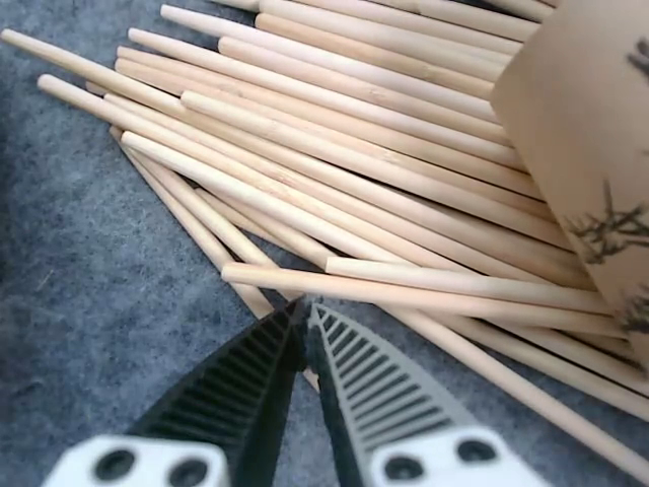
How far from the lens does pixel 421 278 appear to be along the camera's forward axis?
121 millimetres

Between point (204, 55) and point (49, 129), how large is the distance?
0.06 metres

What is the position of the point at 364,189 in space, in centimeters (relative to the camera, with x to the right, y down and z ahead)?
(1.1, -1.5, 12.8)

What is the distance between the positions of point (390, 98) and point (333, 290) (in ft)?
0.19

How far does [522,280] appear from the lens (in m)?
0.13

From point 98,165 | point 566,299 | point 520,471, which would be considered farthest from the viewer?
point 98,165

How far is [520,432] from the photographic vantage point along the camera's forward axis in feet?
0.42

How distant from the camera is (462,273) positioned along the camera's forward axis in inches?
4.83

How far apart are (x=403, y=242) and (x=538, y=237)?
0.04 metres

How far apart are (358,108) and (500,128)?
4.0cm

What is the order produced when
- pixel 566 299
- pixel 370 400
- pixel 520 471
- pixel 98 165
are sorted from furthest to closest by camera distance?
pixel 98 165
pixel 566 299
pixel 370 400
pixel 520 471

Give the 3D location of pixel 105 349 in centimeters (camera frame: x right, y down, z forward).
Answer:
(-6.5, 3.1, 13.7)

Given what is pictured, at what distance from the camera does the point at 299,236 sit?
129 millimetres

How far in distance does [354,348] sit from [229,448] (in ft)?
0.12

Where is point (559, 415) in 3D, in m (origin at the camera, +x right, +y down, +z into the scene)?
(0.062, 0.045, 0.120)

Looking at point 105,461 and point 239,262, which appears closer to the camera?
point 105,461

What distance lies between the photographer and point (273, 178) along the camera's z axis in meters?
0.13

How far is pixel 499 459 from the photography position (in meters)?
0.07

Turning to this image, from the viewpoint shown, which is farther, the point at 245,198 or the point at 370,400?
the point at 245,198

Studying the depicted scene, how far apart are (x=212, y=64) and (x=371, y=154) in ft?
0.18

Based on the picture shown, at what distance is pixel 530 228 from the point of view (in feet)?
0.41

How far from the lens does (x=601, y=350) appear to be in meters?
0.12

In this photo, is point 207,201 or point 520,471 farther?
point 207,201
